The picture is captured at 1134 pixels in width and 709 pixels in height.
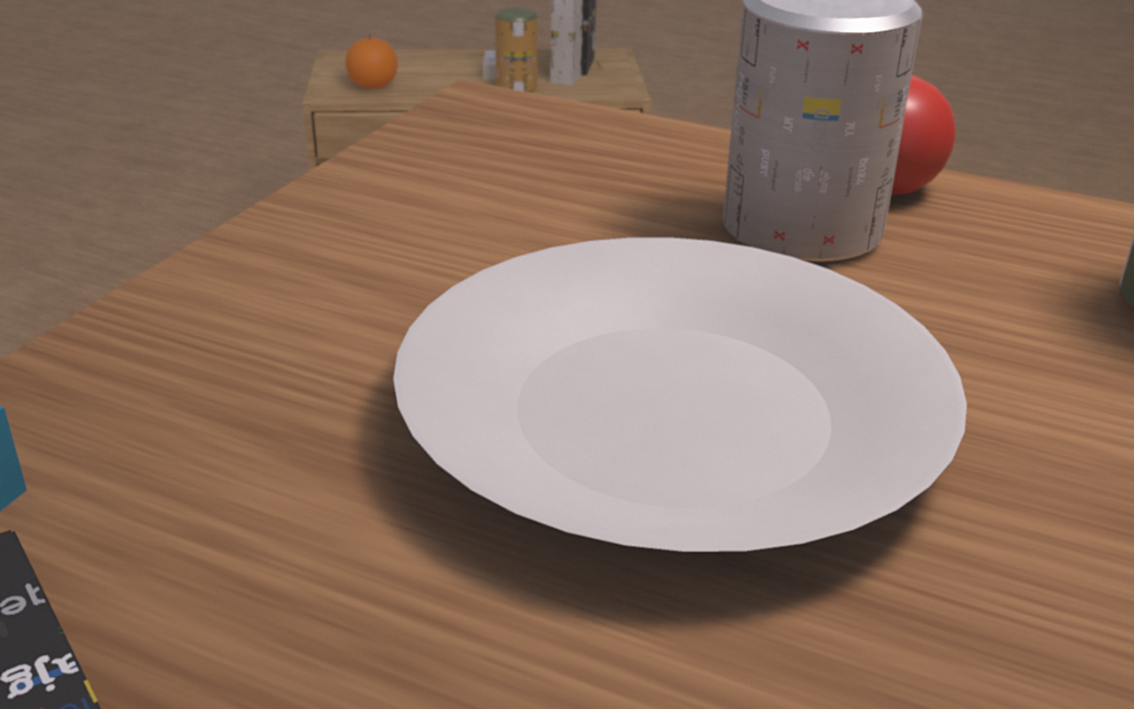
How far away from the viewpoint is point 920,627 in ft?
1.161

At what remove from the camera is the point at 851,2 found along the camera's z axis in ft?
1.655

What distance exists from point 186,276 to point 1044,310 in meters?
0.363

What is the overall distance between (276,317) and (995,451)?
0.280m

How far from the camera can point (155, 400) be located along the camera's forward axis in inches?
17.50

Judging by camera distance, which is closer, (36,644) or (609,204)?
(36,644)

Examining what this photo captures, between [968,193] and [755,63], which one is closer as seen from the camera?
[755,63]

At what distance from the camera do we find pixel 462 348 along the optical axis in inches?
17.72

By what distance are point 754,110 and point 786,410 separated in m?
0.147

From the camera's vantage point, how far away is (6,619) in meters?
0.331

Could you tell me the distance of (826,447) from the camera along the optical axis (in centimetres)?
42.0

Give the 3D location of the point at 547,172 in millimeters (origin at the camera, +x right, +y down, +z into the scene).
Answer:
(-10, -93, 623)

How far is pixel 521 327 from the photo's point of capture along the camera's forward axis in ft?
1.550

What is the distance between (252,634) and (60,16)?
3819 millimetres

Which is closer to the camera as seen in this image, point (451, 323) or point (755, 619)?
point (755, 619)

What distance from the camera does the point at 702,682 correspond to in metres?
0.334

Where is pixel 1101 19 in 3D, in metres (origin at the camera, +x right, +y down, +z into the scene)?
(1.693, -1.059, 3.871)

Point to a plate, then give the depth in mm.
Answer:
(679, 394), 446 mm
